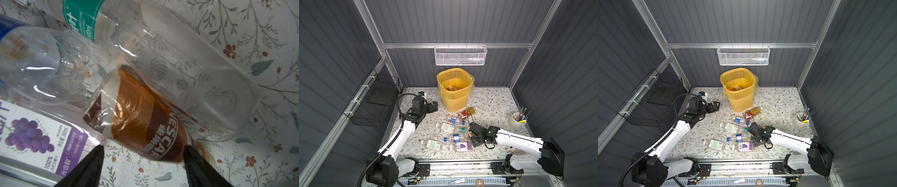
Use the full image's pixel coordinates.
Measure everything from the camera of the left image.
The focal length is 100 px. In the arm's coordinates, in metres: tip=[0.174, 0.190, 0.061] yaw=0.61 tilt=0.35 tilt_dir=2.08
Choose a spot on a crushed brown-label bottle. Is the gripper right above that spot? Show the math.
Crushed brown-label bottle: at (137, 121)
Where the gripper would land: (143, 151)
Gap right in the image ≈ -0.005 m
Gap up in the image ≈ 0.030 m
Image right, in the arm's axes = (cos(yaw), sin(yaw)) = (cos(0.61), sin(0.61)) = (0.820, 0.573)
Image up, in the arm's axes = (-sin(yaw), cos(yaw)) = (-0.573, 0.820)
Move = gap right · image right + gap up · image up = -0.005 · (0.820, 0.573) + 0.030 · (-0.573, 0.820) = (-0.021, 0.022) m
Goal = tip + move = (0.174, 0.190) + (-0.021, 0.022) = (0.153, 0.212) m
Distance to move = √((-0.021)² + 0.022²) = 0.030 m
Lined up (within 0.02 m)? 0.030 ≥ 0.02, so no
